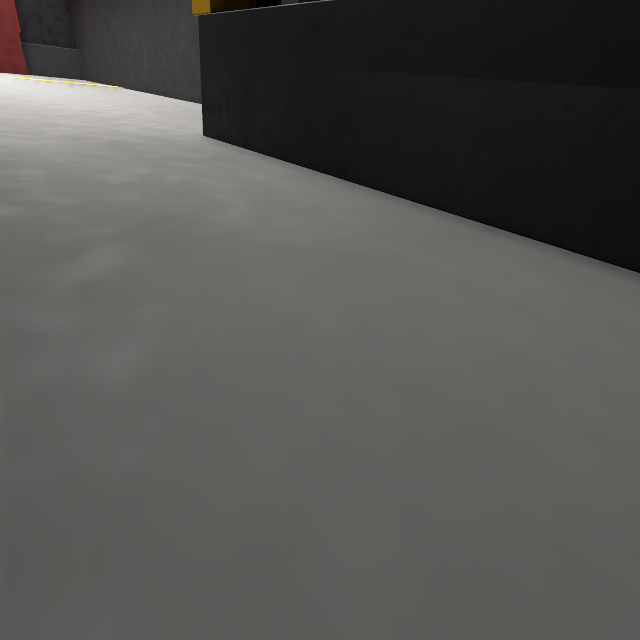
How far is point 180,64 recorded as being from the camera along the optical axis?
82.13 inches

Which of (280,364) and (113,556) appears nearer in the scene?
(113,556)

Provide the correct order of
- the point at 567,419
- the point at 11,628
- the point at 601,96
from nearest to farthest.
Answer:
the point at 11,628 < the point at 567,419 < the point at 601,96

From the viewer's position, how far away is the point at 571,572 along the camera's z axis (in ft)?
0.37

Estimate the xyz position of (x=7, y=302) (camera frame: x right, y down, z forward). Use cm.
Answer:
(-16.2, -0.9, 20.8)

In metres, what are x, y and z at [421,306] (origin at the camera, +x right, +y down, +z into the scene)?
(0.064, -0.009, 0.252)

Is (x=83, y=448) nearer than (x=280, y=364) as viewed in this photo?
Yes

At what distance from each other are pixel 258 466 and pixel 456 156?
1.429 feet

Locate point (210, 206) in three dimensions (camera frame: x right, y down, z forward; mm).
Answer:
(-110, -114, 404)

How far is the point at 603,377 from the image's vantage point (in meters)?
0.20

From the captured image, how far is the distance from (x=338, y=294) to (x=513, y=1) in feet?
1.15

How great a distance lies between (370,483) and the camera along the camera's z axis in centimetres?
13.2

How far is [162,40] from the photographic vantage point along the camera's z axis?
2174mm

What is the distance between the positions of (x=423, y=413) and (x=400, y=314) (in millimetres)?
86

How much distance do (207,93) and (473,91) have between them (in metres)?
0.62

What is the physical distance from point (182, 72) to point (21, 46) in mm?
2012

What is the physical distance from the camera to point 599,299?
292mm

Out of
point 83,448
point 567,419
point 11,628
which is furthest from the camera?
point 567,419

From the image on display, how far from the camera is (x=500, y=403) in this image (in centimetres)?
17.6

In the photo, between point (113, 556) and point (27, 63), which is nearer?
point (113, 556)

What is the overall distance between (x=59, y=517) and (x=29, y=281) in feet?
0.55

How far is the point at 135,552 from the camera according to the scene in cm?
10.6

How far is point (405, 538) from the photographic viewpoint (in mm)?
117
